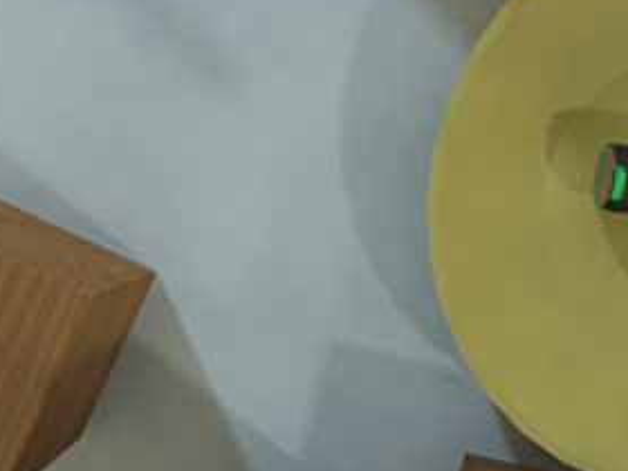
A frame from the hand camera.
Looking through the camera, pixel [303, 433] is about 0.222 metres away.
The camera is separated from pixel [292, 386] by 0.222 metres.
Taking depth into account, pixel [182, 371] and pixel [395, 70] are 0.104 metres apart.
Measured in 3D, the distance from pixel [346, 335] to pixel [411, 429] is 0.034 metres.
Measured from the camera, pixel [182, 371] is 0.223 metres away.
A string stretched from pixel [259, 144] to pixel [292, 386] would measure 0.069 metres.
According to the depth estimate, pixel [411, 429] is 0.220 metres from the camera.
